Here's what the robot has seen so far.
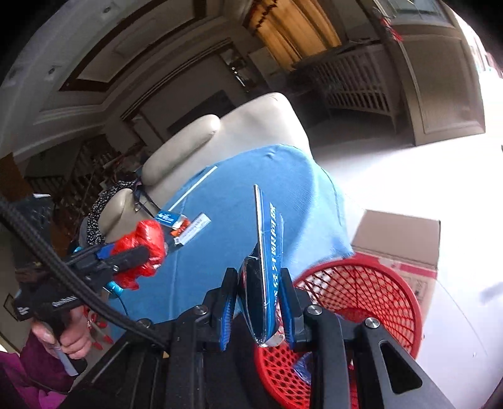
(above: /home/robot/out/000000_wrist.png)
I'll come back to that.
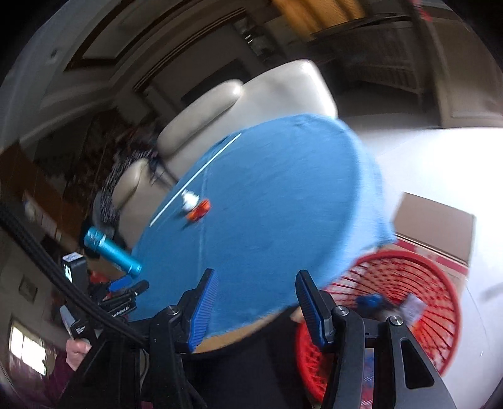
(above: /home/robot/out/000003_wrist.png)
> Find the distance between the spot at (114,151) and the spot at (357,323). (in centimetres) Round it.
438 centimetres
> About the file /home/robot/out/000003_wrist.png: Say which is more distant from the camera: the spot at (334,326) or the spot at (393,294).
the spot at (393,294)
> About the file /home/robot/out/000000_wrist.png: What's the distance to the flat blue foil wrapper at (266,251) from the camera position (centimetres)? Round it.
10 centimetres
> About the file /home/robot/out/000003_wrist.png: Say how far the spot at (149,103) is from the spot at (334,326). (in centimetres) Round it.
529 centimetres
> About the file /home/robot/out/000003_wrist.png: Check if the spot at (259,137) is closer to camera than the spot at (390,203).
no
